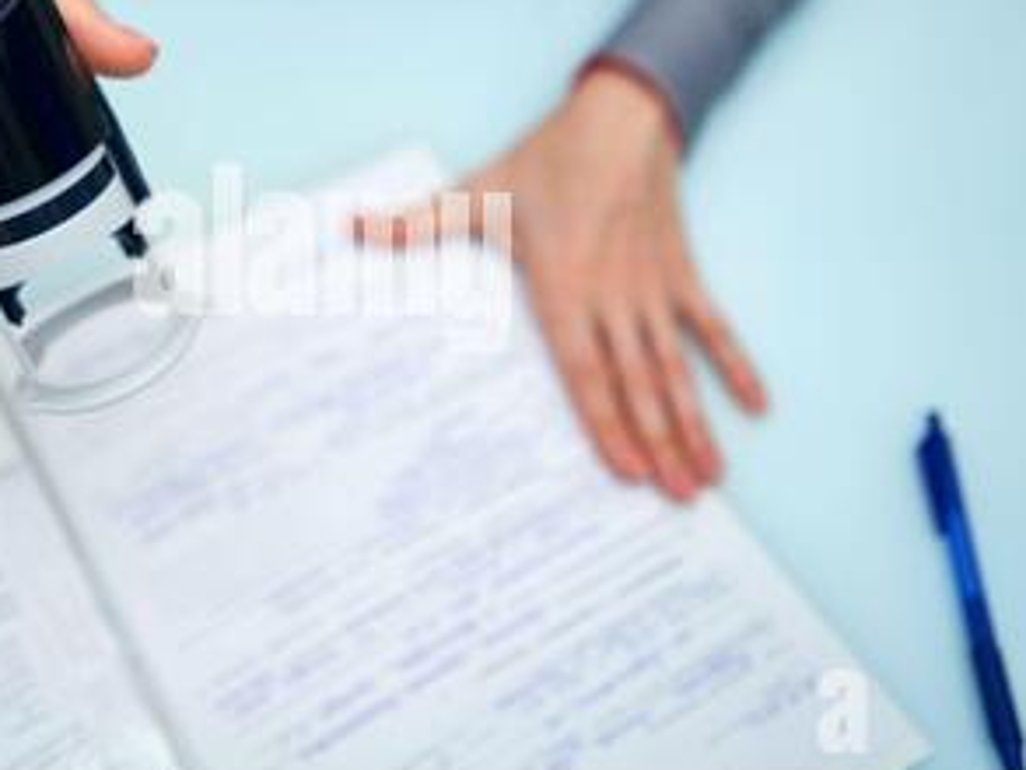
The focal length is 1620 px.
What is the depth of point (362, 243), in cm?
57.0
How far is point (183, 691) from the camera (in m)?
0.487
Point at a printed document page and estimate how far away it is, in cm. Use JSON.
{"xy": [439, 565], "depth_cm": 50.8}
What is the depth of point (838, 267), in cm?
56.7
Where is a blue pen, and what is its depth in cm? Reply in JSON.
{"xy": [971, 593], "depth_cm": 49.7}
